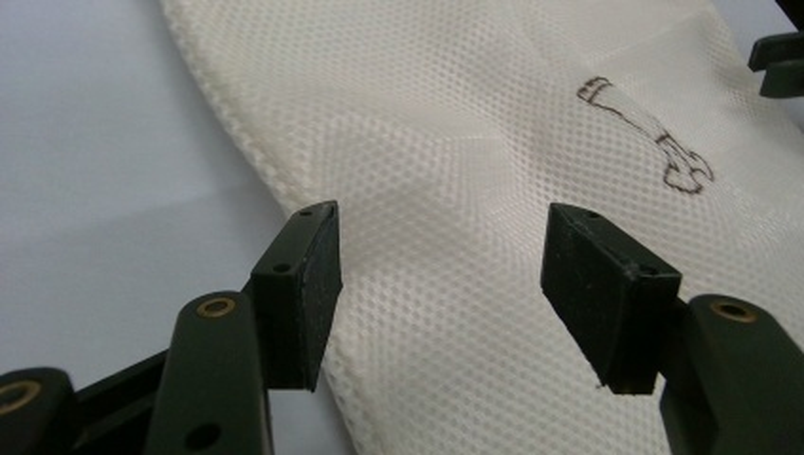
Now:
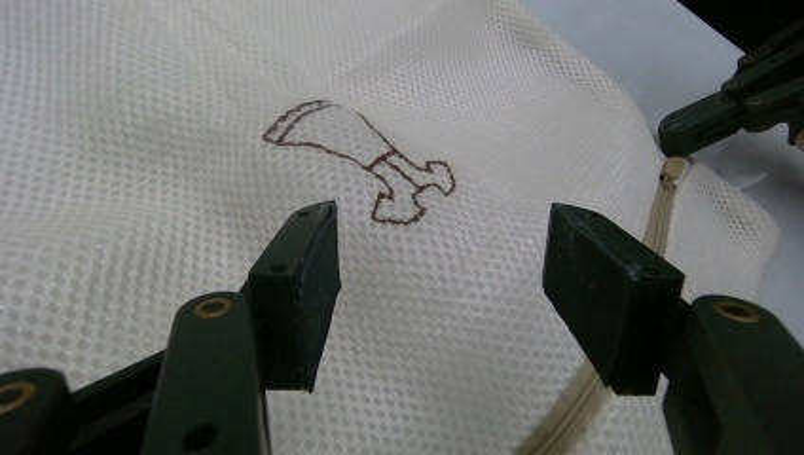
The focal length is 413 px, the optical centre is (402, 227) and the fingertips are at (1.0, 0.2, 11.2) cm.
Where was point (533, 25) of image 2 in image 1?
[734, 64]
